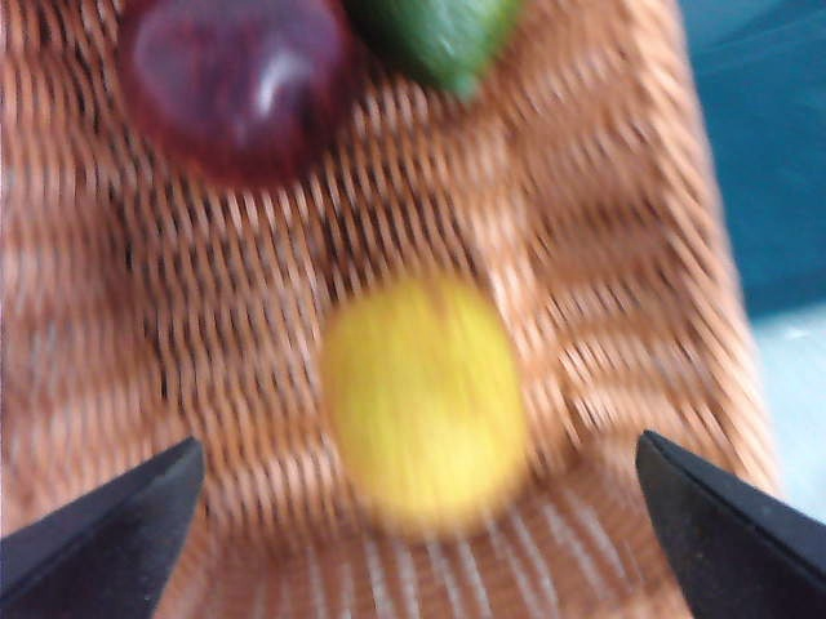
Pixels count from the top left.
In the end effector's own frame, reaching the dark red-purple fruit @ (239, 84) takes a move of 4cm to the left, 7cm up and 4cm forward.
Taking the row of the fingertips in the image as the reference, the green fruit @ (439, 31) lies above it.
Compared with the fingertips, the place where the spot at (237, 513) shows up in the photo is lower.
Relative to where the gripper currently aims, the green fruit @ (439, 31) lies 0cm to the right and 9cm up.
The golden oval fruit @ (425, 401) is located 3cm from the end effector's fingertips.
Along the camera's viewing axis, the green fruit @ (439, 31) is 15cm out.
